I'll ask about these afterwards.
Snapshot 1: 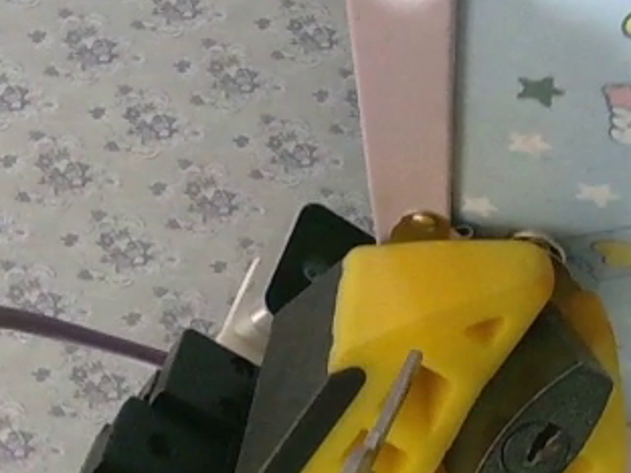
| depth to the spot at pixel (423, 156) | 13.8 centimeters. |
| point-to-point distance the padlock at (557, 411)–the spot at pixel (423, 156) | 4.8 centimeters. |
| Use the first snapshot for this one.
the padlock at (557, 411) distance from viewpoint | 11.9 centimeters. |
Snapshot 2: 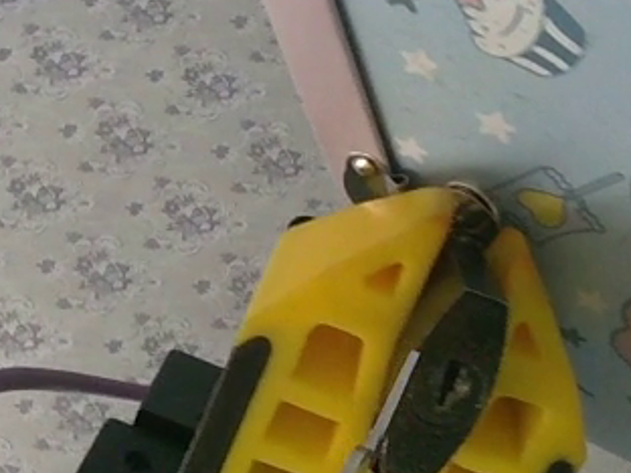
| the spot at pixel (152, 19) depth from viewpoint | 68.7 centimeters. |
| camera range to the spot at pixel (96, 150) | 67.0 centimeters. |
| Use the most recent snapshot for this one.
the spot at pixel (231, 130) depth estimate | 68.2 centimeters. |
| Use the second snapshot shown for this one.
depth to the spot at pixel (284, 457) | 12.7 centimeters. |
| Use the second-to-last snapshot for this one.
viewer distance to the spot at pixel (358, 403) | 12.9 centimeters. |
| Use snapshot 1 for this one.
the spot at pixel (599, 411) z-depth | 11.9 centimeters. |
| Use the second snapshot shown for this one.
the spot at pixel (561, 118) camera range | 10.9 centimeters. |
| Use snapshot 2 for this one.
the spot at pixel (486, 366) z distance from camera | 11.4 centimeters. |
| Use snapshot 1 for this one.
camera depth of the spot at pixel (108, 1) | 72.1 centimeters. |
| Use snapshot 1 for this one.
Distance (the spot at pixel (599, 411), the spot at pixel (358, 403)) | 3.7 centimeters. |
